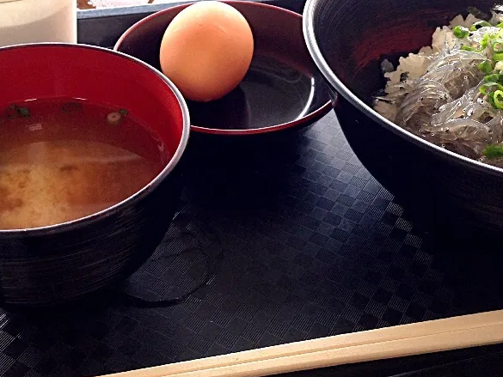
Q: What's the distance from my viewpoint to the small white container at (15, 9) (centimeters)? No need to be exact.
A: Around 43 centimeters
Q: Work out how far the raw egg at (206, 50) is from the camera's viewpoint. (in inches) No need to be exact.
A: Around 17 inches
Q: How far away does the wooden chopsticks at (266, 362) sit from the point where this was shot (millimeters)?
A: Around 351 millimeters
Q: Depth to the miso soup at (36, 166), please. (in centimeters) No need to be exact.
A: Around 39 centimeters
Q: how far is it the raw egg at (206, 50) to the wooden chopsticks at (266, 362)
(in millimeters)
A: Around 151 millimeters
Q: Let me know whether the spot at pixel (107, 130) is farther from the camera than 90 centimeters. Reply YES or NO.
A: NO
